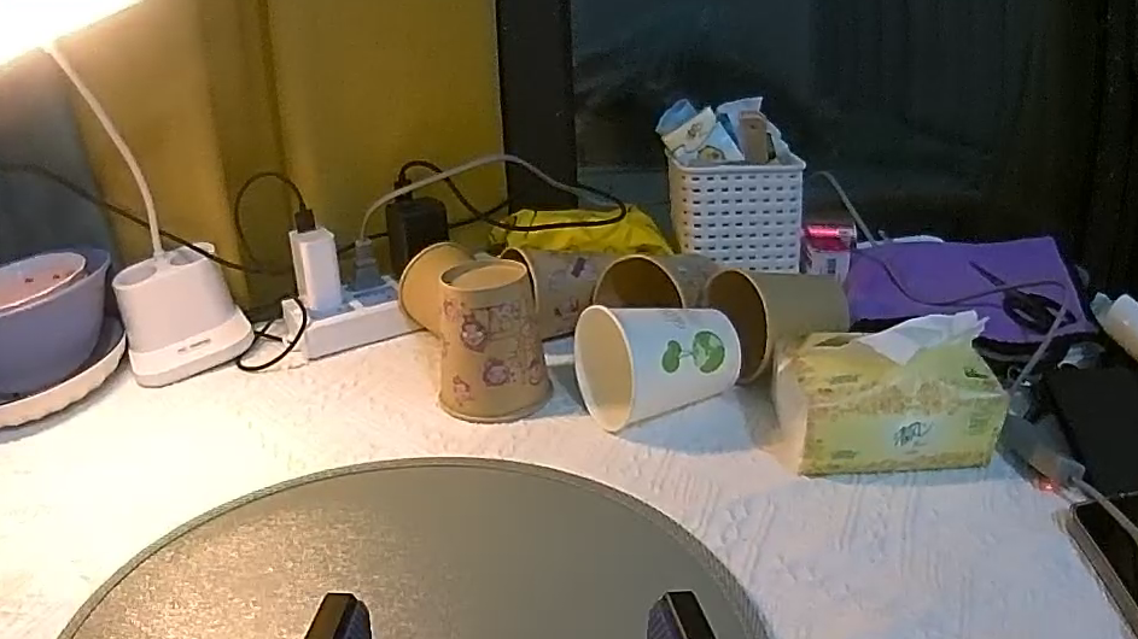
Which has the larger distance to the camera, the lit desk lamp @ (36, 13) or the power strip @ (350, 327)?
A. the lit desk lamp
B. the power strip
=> B
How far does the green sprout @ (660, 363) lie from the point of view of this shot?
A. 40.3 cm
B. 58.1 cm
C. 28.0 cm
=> A
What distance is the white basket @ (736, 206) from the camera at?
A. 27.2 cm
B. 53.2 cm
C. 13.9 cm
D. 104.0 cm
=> B
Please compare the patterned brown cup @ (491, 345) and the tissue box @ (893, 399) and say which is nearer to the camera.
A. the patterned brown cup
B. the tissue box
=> B
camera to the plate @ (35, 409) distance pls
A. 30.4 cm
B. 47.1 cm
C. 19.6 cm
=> B
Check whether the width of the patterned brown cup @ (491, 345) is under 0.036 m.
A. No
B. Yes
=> A
